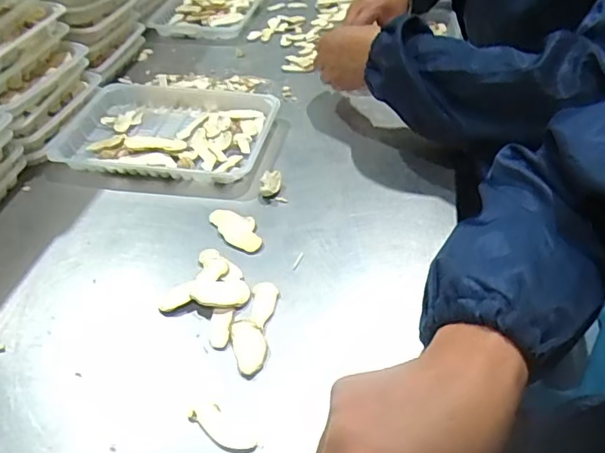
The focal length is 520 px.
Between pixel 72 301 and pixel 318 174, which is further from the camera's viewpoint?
pixel 318 174

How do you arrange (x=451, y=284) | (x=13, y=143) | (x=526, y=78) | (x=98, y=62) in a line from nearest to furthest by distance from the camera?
(x=451, y=284) < (x=526, y=78) < (x=13, y=143) < (x=98, y=62)

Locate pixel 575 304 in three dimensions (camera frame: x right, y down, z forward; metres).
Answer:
(0.149, 0.043, 0.283)

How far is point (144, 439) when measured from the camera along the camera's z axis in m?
0.359

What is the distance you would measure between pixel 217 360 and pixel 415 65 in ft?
1.098

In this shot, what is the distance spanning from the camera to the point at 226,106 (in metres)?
0.657

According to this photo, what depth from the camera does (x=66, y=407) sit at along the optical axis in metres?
0.385

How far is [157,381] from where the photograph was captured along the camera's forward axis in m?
0.390

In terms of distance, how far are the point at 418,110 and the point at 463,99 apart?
0.048 metres

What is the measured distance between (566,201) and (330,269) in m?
0.204

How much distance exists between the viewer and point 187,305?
1.446ft

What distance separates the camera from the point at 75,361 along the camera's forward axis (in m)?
0.414

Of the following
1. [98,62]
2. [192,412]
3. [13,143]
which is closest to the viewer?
[192,412]

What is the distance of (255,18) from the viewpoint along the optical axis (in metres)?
0.904

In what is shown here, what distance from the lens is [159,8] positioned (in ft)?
3.253

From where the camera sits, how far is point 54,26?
0.678 metres

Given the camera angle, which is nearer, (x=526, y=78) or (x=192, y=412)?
(x=192, y=412)

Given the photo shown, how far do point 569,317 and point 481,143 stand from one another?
0.884ft

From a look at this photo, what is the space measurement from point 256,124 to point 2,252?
1.006 feet

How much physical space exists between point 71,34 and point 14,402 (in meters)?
0.509

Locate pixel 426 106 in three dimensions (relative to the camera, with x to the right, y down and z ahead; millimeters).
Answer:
(123, -118, 515)

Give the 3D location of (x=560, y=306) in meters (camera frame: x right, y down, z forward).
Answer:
(0.139, 0.043, 0.280)

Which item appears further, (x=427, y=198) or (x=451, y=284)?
(x=427, y=198)
